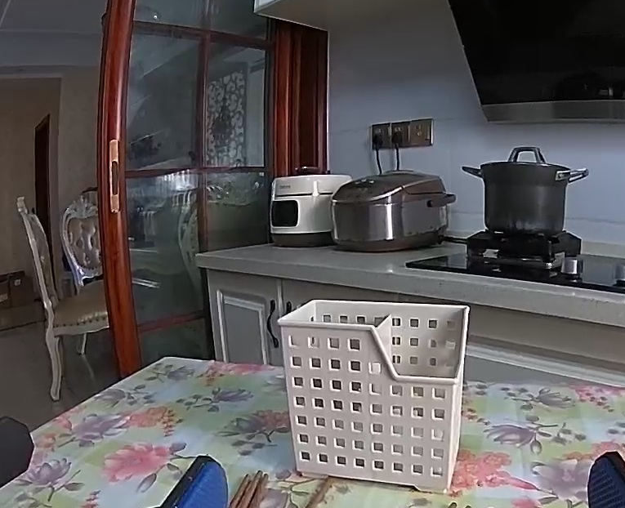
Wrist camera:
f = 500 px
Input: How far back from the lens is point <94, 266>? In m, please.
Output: 3.40
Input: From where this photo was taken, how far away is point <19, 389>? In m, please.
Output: 2.73
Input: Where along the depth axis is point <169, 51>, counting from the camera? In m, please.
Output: 1.62
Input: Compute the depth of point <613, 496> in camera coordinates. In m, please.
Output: 0.09
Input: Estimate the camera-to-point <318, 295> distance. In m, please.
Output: 1.19
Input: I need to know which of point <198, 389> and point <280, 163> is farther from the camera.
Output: point <280, 163>
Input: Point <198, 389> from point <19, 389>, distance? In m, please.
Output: 2.75
